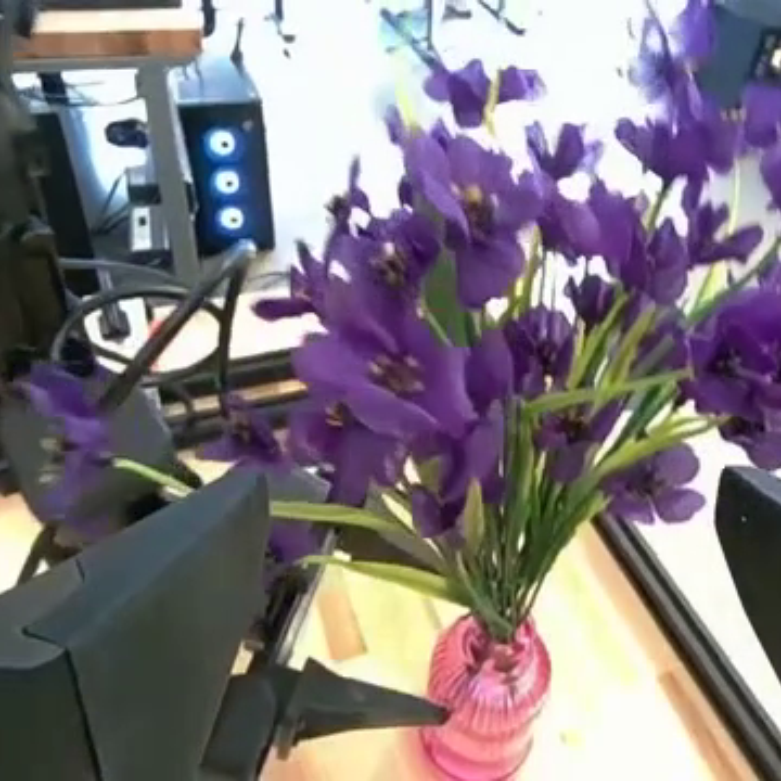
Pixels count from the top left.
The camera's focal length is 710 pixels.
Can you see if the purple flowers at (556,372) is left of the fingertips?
no
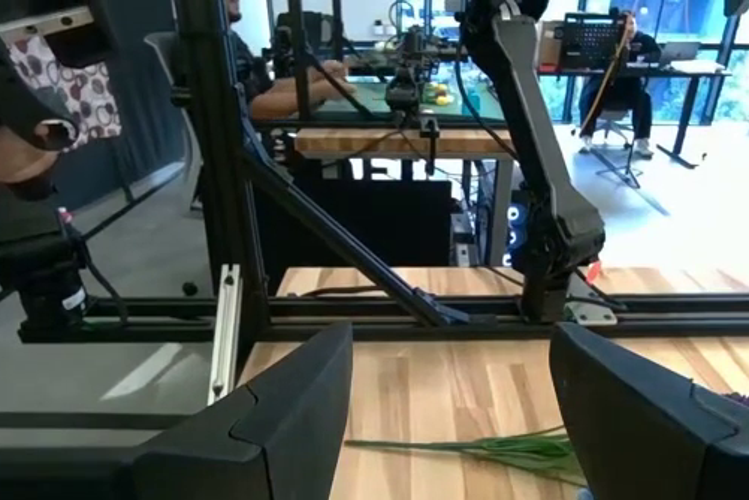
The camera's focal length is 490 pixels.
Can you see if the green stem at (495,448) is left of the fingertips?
no
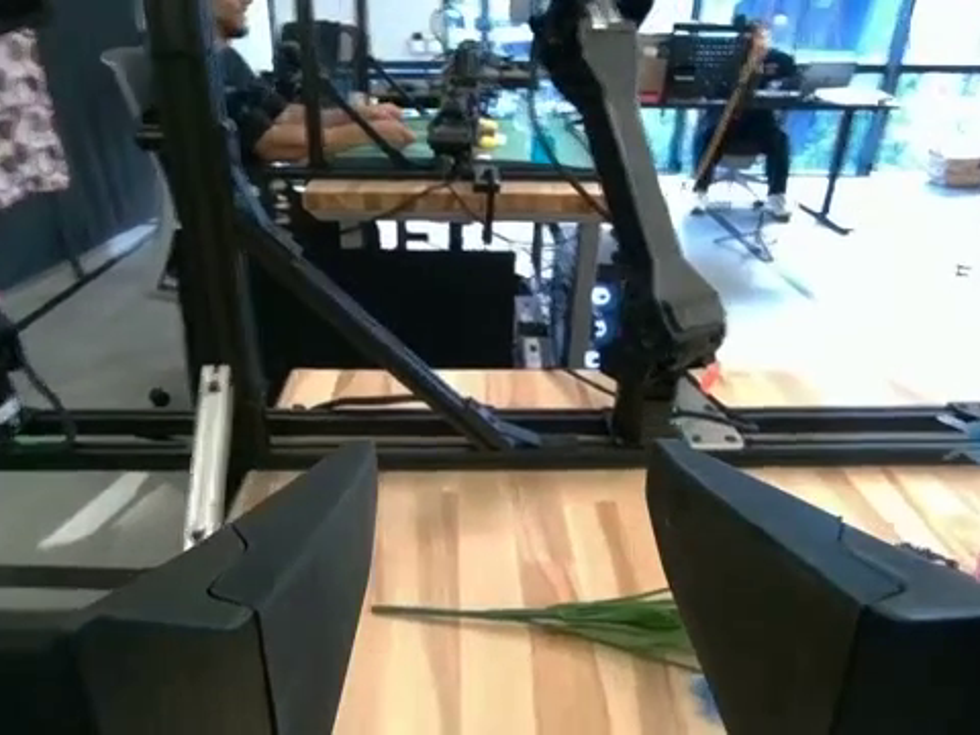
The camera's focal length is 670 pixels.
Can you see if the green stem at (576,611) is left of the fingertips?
no
